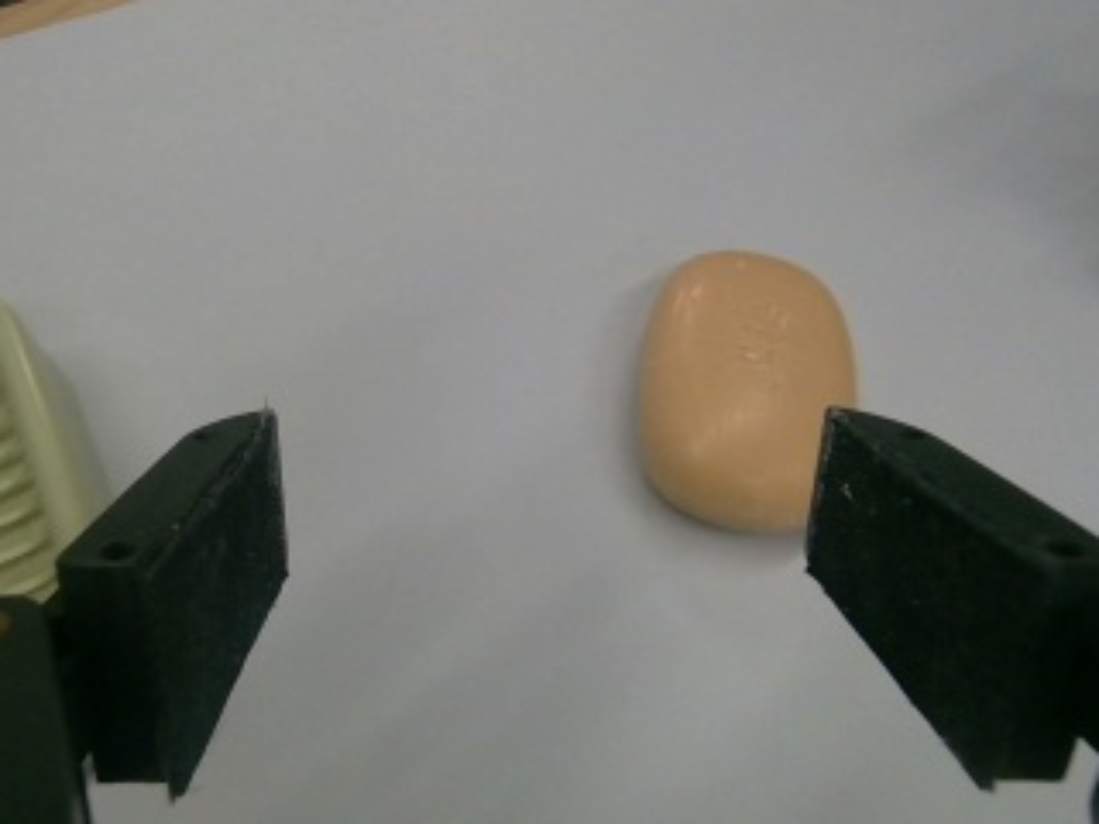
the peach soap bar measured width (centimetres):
5
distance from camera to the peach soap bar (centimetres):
19
